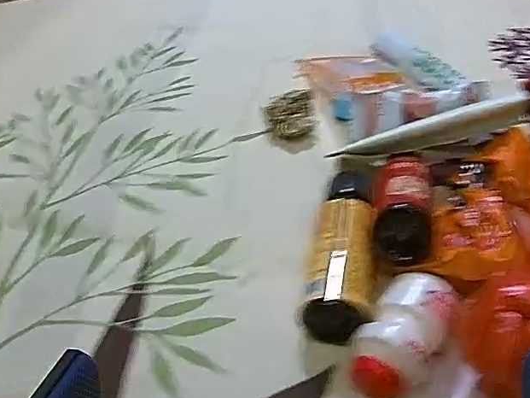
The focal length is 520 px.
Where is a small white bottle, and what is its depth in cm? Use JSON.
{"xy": [395, 347], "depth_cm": 15.2}
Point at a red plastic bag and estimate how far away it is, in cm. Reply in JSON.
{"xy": [518, 313], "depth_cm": 14.0}
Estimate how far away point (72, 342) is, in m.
0.172
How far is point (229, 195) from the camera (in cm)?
23.0
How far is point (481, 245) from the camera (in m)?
0.173
